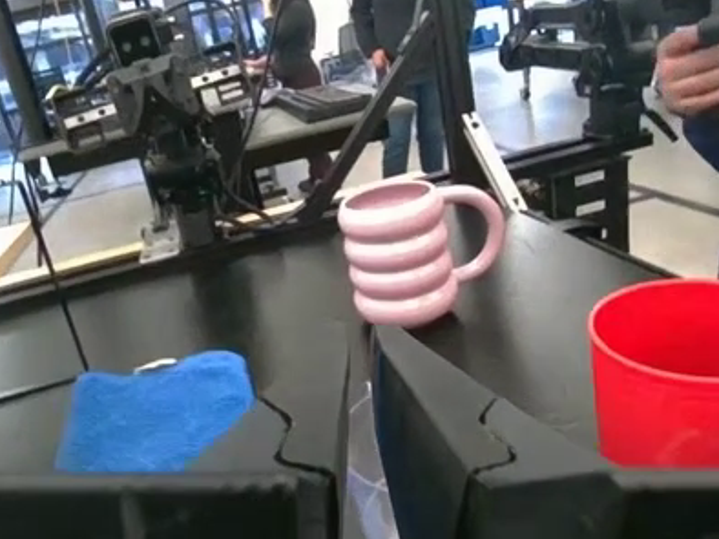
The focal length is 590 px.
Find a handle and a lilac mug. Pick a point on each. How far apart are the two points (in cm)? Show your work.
Handle: pixel (466, 196), depth: about 48.9 cm
Lilac mug: pixel (404, 273), depth: about 46.4 cm
Difference across the image: about 8.4 cm
Depth difference = 48.9 - 46.4 = 2.5 cm
Total distance = sqrt(difference across the image^2 + depth difference^2) = sqrt(8.4^2 + 2.5^2) = 8.8 cm
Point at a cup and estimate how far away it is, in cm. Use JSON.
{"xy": [708, 344], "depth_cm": 28.7}
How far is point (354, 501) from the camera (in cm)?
32.1
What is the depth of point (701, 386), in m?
0.219
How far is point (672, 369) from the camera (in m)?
0.298
